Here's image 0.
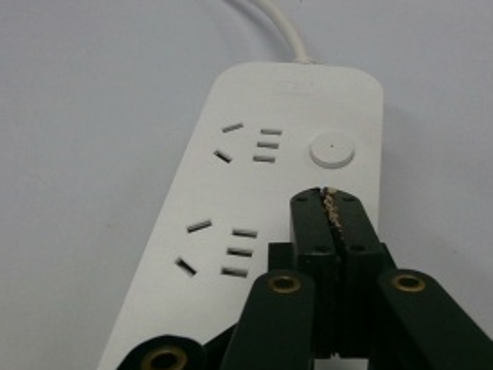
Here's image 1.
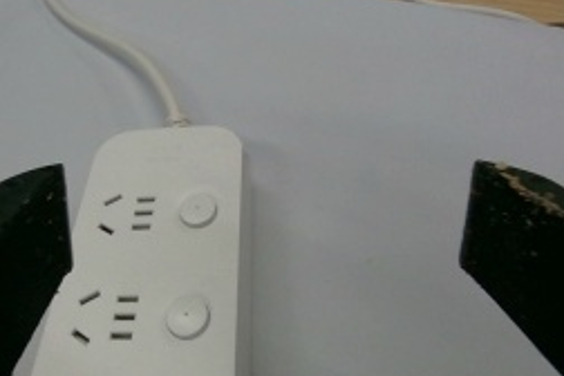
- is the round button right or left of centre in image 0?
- Right
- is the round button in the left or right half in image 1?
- Left
